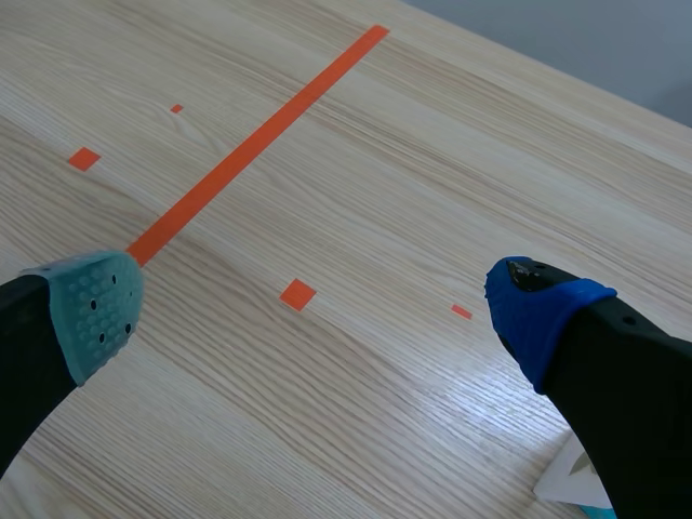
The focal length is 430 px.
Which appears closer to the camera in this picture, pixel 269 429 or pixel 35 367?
pixel 35 367

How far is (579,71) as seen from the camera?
115.7 cm

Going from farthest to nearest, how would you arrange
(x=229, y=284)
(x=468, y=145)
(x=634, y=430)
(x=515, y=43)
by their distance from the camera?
(x=515, y=43), (x=468, y=145), (x=229, y=284), (x=634, y=430)

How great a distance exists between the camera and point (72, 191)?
328mm

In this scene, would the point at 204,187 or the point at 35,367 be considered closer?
the point at 35,367

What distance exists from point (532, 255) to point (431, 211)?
89 millimetres

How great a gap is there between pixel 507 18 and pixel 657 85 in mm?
584

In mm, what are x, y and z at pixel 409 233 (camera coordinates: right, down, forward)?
(46, -20, 341)

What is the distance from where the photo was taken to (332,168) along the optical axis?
36.6cm

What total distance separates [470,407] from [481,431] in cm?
1.6

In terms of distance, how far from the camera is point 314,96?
0.41m

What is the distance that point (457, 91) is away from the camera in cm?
43.4

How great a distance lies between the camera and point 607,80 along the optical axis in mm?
1195

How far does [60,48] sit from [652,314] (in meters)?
0.58

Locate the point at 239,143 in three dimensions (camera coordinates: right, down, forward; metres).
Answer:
(-0.099, -0.100, 0.369)

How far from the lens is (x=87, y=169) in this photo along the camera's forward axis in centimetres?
34.0

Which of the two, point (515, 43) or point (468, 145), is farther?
point (515, 43)

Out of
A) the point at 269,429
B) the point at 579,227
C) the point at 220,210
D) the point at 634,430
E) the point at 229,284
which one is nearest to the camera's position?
the point at 634,430

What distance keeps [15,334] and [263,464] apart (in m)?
0.20

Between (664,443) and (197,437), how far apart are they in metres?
0.25

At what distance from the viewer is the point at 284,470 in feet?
0.81

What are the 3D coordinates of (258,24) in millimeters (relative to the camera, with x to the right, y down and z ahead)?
(-102, -254, 456)

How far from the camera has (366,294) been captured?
31.0 cm
